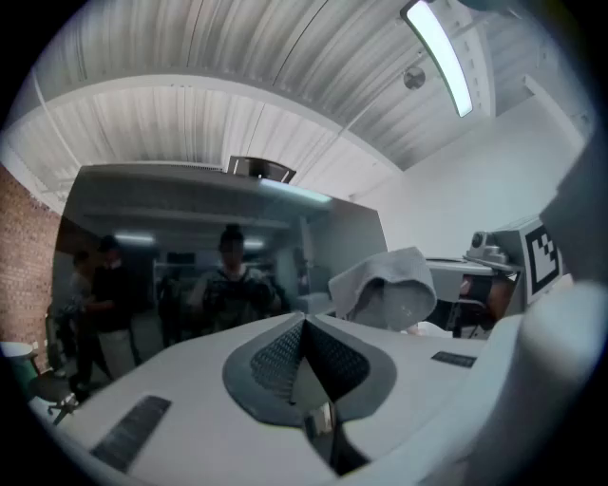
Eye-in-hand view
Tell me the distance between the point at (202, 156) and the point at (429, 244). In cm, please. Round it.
Approx. 345 cm.

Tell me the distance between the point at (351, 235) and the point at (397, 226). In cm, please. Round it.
Approx. 216 cm.

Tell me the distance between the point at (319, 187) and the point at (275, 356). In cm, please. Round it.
Approx. 279 cm.

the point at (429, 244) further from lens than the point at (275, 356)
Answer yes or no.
Yes.

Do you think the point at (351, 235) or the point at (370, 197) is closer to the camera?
The point at (351, 235).

